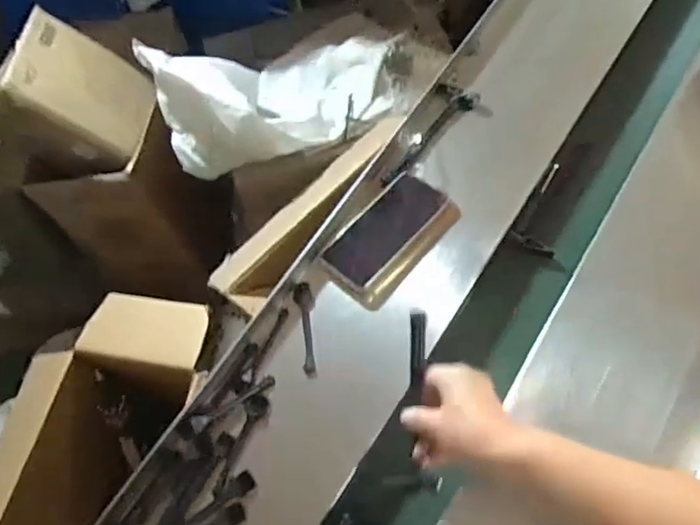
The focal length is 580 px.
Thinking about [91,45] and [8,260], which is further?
[8,260]

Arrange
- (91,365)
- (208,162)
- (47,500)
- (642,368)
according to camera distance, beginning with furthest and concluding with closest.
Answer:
(208,162) → (91,365) → (47,500) → (642,368)

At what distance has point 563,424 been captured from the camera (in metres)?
0.554

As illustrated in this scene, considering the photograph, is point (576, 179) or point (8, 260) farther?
point (8, 260)

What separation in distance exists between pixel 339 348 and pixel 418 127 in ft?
1.030

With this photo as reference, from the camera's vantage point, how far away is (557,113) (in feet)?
2.403

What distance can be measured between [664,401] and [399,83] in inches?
36.39

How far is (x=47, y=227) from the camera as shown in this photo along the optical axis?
5.351ft

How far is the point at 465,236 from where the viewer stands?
67.8 cm

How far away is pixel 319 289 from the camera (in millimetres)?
678

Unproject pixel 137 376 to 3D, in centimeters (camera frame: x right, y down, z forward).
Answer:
(-40.4, 21.8, 111.1)

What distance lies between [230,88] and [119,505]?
810 mm

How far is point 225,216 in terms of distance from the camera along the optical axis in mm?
1417

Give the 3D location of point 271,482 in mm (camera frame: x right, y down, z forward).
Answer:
(-79, 224, 583)

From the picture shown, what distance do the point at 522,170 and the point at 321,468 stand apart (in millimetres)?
420

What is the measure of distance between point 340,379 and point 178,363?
2.105 ft

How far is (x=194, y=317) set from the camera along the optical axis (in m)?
1.218

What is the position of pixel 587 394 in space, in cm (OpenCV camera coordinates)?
(23.8, 13.2, 57.0)

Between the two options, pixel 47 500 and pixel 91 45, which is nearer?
pixel 47 500

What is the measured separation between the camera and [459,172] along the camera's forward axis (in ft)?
2.381

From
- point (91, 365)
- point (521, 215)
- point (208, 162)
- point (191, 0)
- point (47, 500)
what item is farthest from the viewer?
point (191, 0)

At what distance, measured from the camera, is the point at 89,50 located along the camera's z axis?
1.245m

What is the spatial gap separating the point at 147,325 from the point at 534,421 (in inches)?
32.43
